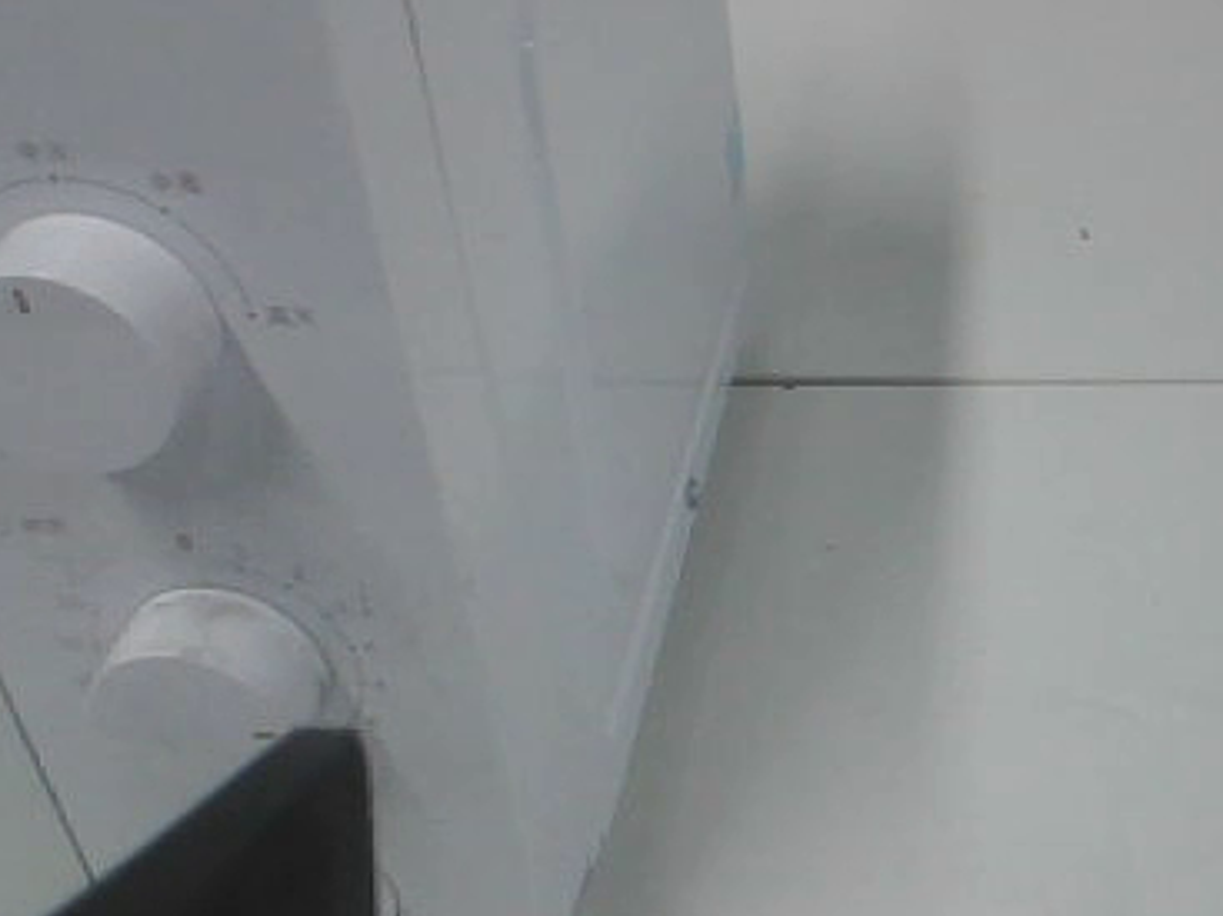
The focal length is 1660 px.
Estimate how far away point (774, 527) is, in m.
0.50
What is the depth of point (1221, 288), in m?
0.60
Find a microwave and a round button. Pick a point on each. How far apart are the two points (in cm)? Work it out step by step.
Microwave: at (251, 258), depth ≈ 25.4 cm
Round button: at (81, 338), depth ≈ 24.5 cm
Difference across the image ≈ 2.5 cm
Depth difference = 25.4 − 24.5 = 0.9 cm
Straight-line distance = √(difference across the image² + depth difference²) = √(2.5² + 0.9²) = 2.7 cm
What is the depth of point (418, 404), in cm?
26.8
